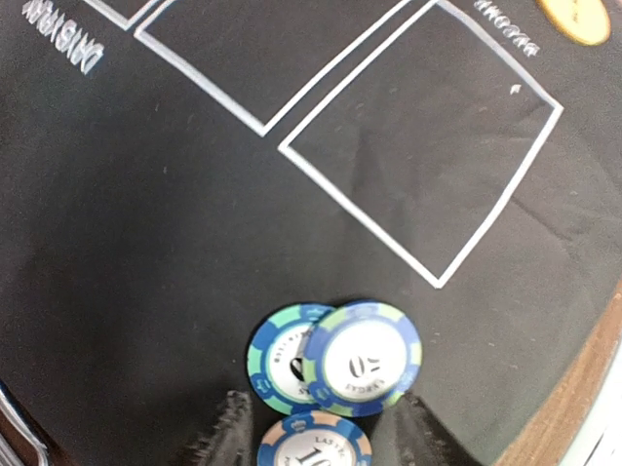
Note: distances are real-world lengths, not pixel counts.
1. Find the distance between pixel x=424, y=58 and pixel x=341, y=157.
Approximately 5 centimeters.
2. how far is it pixel x=415, y=307 to pixel x=515, y=37
Approximately 12 centimeters.
3. Camera-to-pixel x=229, y=44 range?
Approximately 10 centimeters.
4. What's the z-distance of pixel x=424, y=58 from the camera?
Approximately 11 centimeters.
5. Pixel x=572, y=132 closer than 21 centimeters to the lens?
Yes.
